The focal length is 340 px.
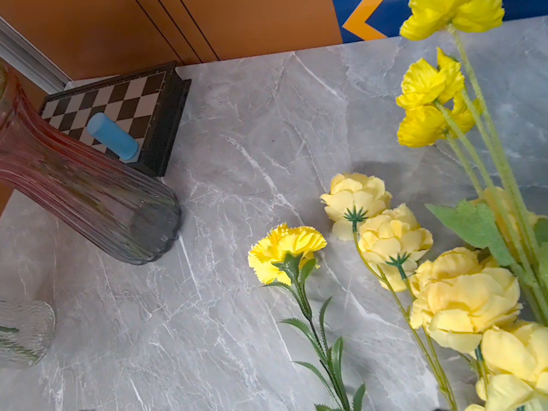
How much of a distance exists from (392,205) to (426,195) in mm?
30

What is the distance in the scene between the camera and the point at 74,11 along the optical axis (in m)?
0.56

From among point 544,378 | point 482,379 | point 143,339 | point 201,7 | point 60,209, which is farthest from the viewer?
point 201,7

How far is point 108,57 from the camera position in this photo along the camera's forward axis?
0.64 meters

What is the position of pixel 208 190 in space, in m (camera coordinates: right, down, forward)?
(-0.083, -0.017, 0.428)

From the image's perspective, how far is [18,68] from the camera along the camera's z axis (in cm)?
67.9

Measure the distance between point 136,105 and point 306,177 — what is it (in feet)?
0.94

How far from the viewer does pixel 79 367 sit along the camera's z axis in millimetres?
394

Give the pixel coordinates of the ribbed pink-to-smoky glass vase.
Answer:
(62, 176)

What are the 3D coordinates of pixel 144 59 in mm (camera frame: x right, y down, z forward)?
(-229, -237, 615)

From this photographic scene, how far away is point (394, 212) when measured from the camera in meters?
0.28

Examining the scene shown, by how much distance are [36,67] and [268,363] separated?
0.73 metres

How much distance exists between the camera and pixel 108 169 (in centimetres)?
34.1

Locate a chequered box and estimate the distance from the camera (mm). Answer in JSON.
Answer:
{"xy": [156, 113], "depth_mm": 474}

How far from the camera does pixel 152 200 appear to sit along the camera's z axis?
0.38m

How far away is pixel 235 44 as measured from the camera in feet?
1.72

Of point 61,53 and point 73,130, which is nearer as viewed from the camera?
point 73,130

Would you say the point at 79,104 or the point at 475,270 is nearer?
the point at 475,270

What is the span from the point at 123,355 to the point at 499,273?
0.37 metres
